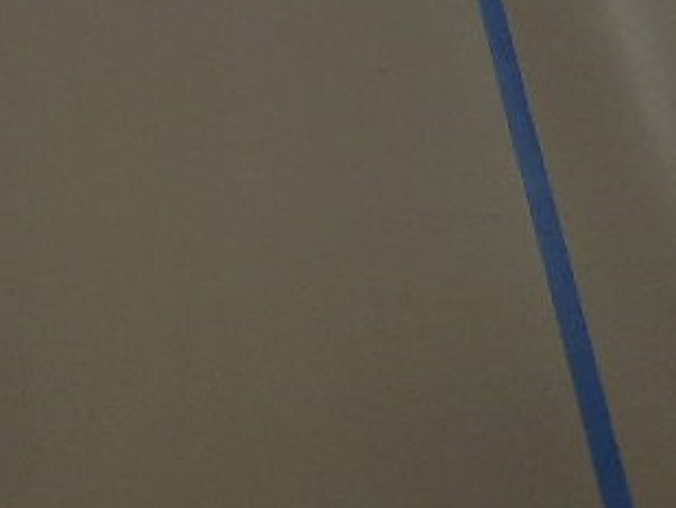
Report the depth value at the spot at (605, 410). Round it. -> Roughly 37 cm.
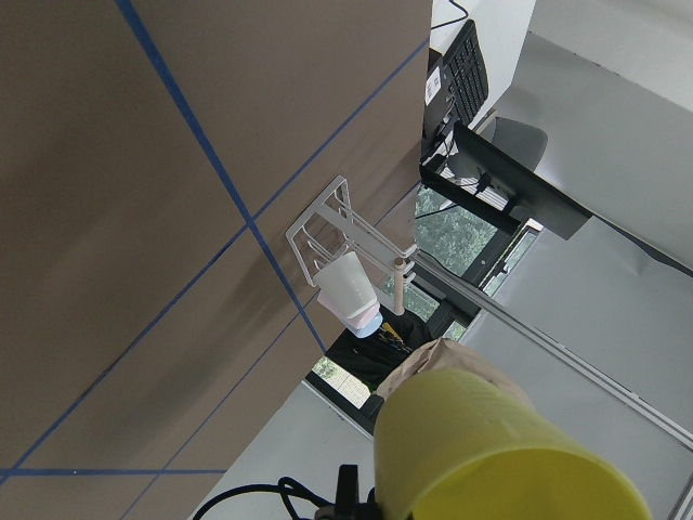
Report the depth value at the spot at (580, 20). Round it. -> Roughly 218 cm.
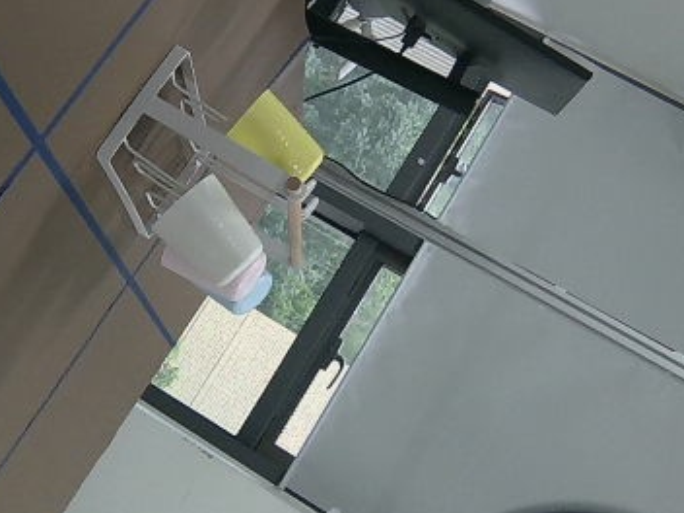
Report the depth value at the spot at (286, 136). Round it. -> Roughly 83 cm.
